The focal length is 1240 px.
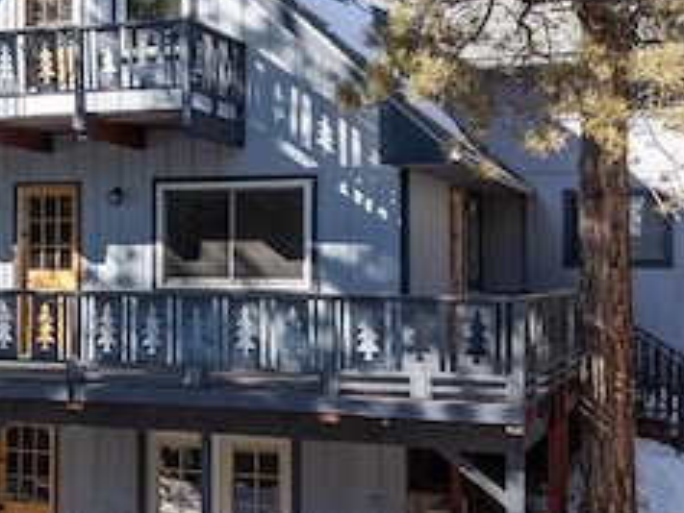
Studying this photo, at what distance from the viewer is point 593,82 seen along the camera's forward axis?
1155cm

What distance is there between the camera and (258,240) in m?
14.3

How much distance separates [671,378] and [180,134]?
7992mm

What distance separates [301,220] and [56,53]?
3.33 m

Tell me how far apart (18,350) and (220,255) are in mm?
2758

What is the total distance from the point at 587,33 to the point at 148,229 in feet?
17.5

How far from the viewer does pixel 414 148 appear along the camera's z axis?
13467mm

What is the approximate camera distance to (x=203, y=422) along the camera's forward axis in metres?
12.2

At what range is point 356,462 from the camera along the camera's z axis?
1417 centimetres

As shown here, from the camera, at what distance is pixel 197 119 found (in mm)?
13090

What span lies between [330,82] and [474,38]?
2255mm

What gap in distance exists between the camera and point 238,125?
14.1m

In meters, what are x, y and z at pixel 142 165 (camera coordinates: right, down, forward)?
(-2.34, -1.07, 14.54)

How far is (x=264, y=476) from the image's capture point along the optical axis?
14.5m

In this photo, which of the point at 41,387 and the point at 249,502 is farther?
the point at 249,502

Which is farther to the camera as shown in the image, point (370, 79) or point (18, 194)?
point (18, 194)

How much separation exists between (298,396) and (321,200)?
9.85 feet

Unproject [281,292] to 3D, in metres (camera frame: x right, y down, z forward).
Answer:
(-0.63, 0.37, 12.78)

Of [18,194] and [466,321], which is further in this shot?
[18,194]

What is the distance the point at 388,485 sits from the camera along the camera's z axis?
554 inches

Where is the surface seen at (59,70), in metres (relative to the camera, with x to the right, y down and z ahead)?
(-3.04, -2.02, 13.12)
